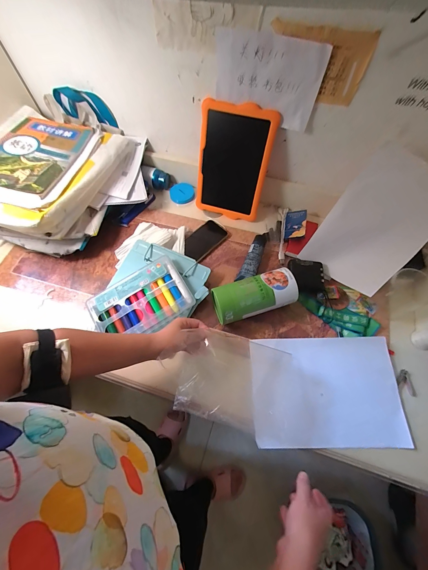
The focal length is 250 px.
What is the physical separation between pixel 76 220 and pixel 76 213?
0.018 meters

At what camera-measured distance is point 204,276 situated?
593 mm

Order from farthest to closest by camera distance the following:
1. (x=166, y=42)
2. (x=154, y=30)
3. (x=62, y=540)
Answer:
(x=166, y=42) → (x=154, y=30) → (x=62, y=540)

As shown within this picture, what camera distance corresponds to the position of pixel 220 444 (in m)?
1.089

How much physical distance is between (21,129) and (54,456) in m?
0.740

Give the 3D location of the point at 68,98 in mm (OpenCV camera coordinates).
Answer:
(-375, -480, 639)

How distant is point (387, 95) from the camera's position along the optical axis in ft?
1.517

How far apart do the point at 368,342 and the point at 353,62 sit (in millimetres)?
537

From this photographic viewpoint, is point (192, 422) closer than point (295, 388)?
No

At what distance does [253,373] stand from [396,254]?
402 mm

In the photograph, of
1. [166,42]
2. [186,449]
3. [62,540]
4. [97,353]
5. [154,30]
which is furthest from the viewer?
[186,449]

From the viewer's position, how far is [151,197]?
0.739 meters

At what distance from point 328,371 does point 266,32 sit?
0.654 metres

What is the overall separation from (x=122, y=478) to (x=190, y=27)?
696mm

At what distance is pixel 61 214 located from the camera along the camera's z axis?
0.535 metres

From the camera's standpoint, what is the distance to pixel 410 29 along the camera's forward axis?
38.4 cm

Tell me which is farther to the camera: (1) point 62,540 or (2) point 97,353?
(2) point 97,353

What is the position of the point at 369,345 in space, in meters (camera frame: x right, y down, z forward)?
(0.336, 0.132, 0.537)

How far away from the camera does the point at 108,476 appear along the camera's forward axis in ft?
0.723

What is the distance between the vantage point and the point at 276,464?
3.440 ft

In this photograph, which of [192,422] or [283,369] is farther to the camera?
[192,422]

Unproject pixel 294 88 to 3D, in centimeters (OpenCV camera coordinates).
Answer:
(16.0, -39.0, 49.3)

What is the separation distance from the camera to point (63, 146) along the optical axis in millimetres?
611
